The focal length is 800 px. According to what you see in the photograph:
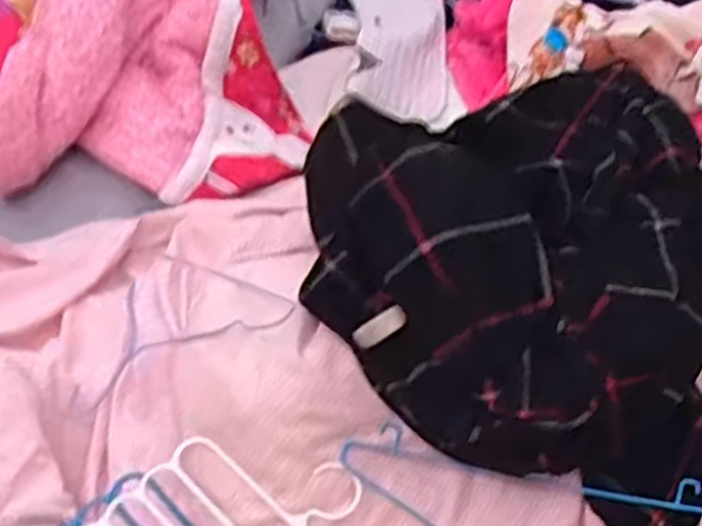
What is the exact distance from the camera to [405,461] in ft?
2.706

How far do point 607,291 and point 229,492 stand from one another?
0.436 meters

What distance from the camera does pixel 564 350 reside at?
0.759 meters

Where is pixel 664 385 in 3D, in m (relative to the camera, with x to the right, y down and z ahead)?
(0.324, 0.125, 0.771)

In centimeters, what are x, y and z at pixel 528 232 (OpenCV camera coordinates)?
(17.9, -3.0, 78.5)

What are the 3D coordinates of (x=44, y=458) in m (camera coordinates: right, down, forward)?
(-0.316, 0.214, 0.914)

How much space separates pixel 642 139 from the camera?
38.01 inches

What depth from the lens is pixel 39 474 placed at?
90.9 cm

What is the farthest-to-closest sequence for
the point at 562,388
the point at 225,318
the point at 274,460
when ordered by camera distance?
the point at 225,318 > the point at 274,460 > the point at 562,388

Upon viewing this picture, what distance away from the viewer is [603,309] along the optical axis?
2.512 feet

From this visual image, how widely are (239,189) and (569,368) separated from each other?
2.155 ft

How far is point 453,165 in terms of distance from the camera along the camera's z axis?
78.1cm

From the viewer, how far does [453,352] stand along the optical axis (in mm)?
760

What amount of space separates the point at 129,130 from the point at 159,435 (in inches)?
20.03

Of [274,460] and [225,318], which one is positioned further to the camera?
[225,318]

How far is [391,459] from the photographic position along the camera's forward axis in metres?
0.826

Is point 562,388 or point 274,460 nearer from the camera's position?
point 562,388

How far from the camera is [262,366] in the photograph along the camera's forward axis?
84.1cm

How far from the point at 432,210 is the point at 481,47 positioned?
748 millimetres

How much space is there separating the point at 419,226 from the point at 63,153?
0.701m

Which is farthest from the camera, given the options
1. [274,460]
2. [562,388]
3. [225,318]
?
[225,318]

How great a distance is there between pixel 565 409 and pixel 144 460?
468mm
